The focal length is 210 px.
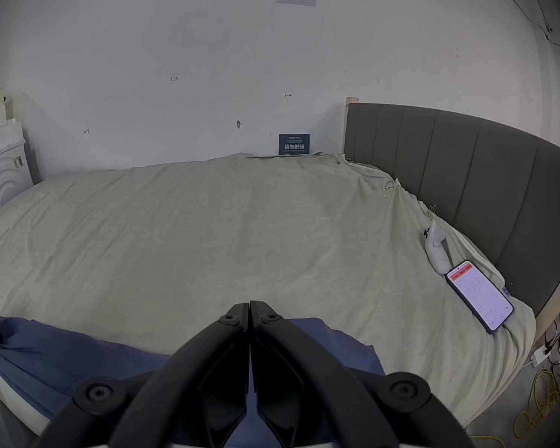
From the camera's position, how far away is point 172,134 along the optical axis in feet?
3.31

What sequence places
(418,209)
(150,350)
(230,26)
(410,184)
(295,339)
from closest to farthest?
(295,339) → (150,350) → (418,209) → (410,184) → (230,26)

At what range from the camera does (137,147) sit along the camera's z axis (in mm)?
997

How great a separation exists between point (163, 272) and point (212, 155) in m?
0.92

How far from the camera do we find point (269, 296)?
1.063 feet

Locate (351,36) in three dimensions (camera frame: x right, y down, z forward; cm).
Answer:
(44.8, -104.2, 86.8)

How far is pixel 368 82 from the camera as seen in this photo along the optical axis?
40.29 inches

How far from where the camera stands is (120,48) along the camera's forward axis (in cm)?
67.8

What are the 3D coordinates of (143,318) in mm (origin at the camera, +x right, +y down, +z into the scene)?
(-199, 147, 259)

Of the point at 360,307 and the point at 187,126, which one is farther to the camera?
the point at 187,126

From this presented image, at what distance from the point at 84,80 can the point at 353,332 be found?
5.446 feet

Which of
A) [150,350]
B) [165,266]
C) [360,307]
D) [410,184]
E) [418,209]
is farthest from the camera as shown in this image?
[410,184]

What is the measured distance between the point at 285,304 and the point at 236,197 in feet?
1.23

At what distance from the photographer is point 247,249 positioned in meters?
0.41

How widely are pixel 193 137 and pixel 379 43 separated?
1.26 metres

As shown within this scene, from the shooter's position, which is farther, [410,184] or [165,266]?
[410,184]

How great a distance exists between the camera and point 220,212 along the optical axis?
0.53 metres

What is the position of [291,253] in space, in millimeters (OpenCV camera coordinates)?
(22, 56, 410)

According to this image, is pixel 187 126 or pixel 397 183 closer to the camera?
pixel 397 183

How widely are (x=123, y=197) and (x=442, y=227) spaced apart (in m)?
0.94

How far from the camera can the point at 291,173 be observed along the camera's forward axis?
0.79 metres

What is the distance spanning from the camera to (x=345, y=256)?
40.0cm

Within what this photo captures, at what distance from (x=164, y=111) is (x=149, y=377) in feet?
4.09
